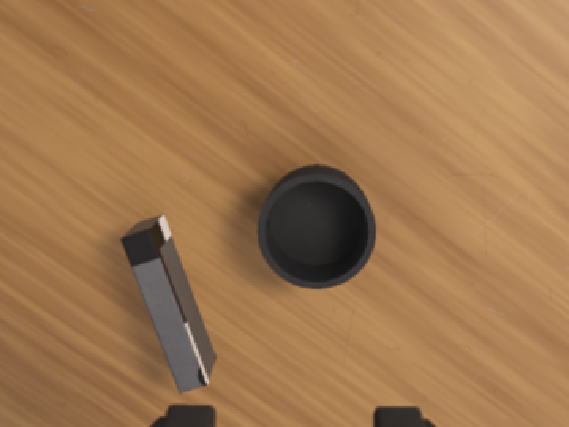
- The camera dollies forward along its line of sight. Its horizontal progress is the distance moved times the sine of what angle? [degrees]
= 14
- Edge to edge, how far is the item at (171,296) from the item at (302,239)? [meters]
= 0.03
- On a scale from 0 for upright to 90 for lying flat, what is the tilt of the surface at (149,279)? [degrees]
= 90
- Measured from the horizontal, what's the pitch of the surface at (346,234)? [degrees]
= 0
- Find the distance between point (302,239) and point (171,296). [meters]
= 0.04
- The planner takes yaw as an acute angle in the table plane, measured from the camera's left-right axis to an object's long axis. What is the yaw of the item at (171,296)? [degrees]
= 72
